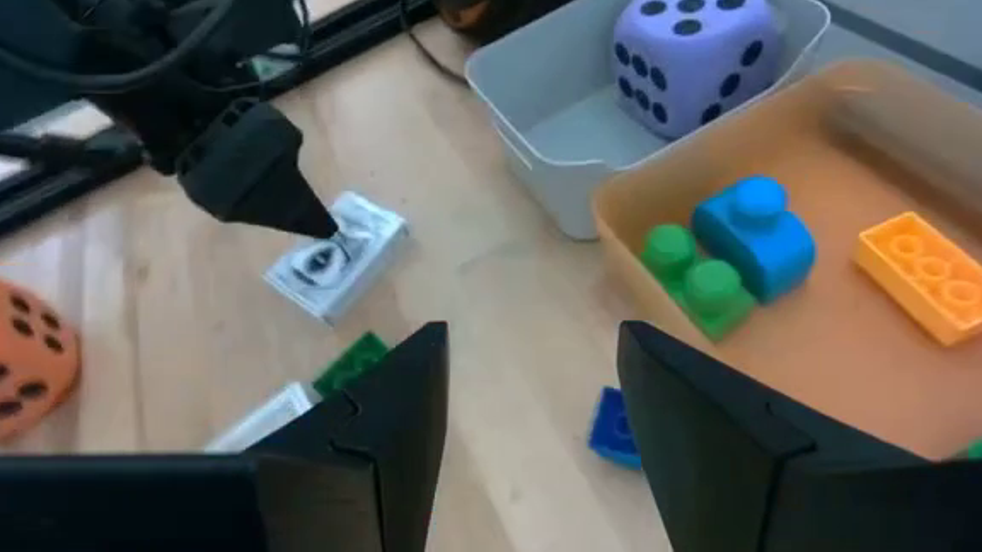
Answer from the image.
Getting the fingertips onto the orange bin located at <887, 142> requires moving 8.9 inches right, 0.1 inches up and 8.8 inches forward.
